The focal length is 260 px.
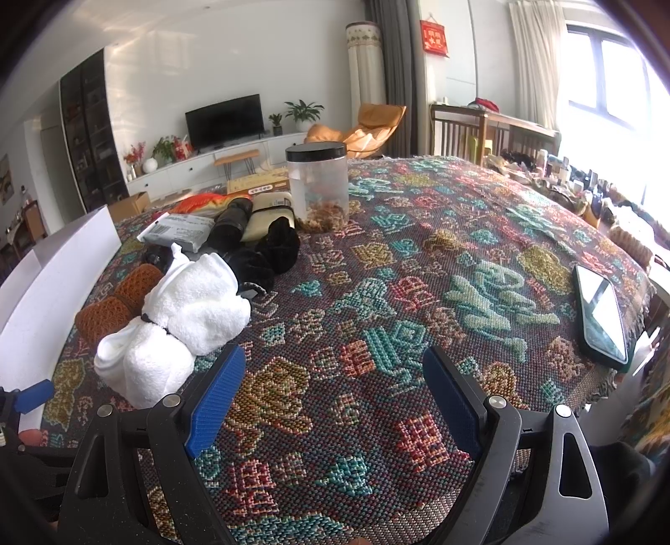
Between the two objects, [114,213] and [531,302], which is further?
[114,213]

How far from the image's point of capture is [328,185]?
33.6 centimetres

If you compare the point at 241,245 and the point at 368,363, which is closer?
the point at 368,363

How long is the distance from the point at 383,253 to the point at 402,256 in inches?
0.93

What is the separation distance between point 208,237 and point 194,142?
9.438 feet

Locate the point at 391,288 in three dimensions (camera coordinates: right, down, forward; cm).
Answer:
(6.2, 1.0, 26.6)

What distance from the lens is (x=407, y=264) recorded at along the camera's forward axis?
0.972 ft

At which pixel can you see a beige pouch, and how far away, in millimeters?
(268, 214), 363 millimeters

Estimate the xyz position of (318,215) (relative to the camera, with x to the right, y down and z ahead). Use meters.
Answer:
(-0.018, -0.089, 0.362)

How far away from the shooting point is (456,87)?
1.956 meters

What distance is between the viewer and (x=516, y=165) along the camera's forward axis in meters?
0.795

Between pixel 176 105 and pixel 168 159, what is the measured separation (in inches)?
25.91

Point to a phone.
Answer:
(601, 310)

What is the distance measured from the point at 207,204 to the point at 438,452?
0.460 m

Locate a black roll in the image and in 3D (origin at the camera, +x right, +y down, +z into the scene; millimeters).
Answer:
(230,227), at (-132, -67, 317)

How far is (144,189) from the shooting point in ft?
7.670

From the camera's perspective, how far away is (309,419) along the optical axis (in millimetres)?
162

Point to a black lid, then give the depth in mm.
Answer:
[317,151], 305 mm

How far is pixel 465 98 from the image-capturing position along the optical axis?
2.036m

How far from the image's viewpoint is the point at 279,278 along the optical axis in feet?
0.970

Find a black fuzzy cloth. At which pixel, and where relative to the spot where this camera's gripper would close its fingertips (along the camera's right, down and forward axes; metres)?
(268, 256), offset (-0.072, -0.061, 0.157)

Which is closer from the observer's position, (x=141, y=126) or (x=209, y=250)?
(x=209, y=250)

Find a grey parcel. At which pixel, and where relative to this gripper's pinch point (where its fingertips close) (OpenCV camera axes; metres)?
(180, 231), offset (-0.232, -0.108, 0.215)
